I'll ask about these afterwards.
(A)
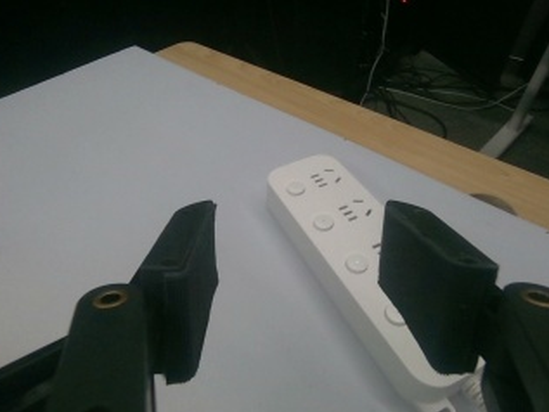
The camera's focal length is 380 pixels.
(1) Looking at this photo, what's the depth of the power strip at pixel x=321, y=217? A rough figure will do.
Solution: ~28 centimeters.
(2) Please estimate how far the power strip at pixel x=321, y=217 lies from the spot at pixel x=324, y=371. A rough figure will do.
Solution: ~11 centimeters.
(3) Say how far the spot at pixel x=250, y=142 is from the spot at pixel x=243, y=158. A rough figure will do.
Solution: ~3 centimeters.
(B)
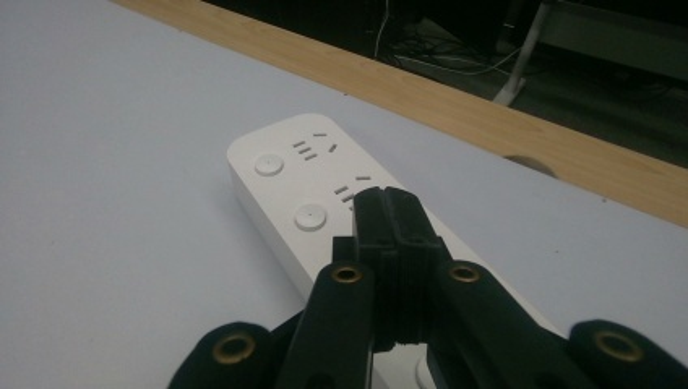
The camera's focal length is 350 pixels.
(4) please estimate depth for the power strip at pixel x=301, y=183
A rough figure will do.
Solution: ~18 centimeters.
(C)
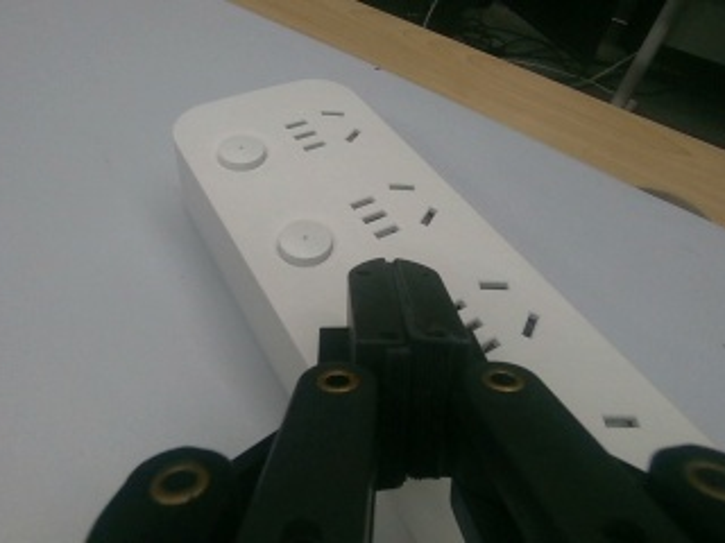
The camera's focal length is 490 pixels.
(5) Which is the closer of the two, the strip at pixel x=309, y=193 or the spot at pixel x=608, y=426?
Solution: The spot at pixel x=608, y=426.
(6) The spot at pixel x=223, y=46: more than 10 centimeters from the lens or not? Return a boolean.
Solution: True
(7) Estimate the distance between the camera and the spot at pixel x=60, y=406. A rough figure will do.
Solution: ~13 centimeters.
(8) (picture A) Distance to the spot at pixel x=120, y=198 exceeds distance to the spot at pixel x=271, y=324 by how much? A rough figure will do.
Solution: ~9 centimeters.
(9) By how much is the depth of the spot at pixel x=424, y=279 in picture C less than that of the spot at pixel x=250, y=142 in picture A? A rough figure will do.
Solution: 32 centimeters.
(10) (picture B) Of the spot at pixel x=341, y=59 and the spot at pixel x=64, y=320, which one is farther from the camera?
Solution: The spot at pixel x=341, y=59.
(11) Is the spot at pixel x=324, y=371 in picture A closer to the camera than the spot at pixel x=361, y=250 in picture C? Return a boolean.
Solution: False
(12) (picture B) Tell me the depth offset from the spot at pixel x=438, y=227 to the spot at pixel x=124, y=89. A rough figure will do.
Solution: ~12 centimeters.
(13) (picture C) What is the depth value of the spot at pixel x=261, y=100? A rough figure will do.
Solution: ~17 centimeters.
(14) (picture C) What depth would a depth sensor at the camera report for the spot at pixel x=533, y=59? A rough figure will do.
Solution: ~166 centimeters.
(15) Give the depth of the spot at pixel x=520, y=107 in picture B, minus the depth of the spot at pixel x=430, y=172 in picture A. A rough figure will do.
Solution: 107 centimeters.
